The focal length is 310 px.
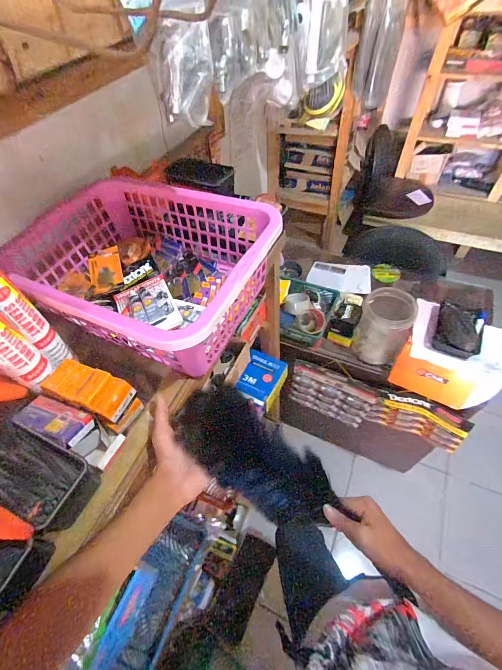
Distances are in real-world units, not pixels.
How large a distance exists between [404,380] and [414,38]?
7.659 ft

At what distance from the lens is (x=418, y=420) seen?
111.1 centimetres

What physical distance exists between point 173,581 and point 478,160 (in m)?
2.767

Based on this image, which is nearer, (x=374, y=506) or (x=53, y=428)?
(x=53, y=428)

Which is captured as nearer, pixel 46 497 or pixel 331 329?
pixel 46 497

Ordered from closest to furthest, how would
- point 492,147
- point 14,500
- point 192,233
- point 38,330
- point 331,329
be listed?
point 14,500 < point 38,330 < point 192,233 < point 331,329 < point 492,147

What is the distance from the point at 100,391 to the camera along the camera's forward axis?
41.7 centimetres

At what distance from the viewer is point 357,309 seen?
0.991m

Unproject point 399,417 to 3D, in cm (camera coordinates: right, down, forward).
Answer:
(53.0, 29.6, 113.3)

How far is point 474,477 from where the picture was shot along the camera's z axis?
1.511 meters

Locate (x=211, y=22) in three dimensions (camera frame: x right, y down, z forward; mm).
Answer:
(-53, -414, 424)

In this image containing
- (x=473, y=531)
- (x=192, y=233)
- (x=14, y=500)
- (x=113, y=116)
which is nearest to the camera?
(x=14, y=500)

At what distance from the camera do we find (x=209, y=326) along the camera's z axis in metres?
0.408

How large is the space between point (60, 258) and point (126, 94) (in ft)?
1.443

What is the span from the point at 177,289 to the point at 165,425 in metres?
0.278

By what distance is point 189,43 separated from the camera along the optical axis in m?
0.374

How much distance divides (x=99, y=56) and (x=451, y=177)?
2.631m

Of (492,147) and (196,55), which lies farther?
(492,147)

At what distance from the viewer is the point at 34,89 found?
11.04 inches

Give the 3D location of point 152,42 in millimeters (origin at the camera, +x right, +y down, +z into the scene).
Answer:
(-111, -328, 357)

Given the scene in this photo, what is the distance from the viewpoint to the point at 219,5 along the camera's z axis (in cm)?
42.1

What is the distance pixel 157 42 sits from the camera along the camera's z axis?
359 mm

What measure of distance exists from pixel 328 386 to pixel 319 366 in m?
0.107
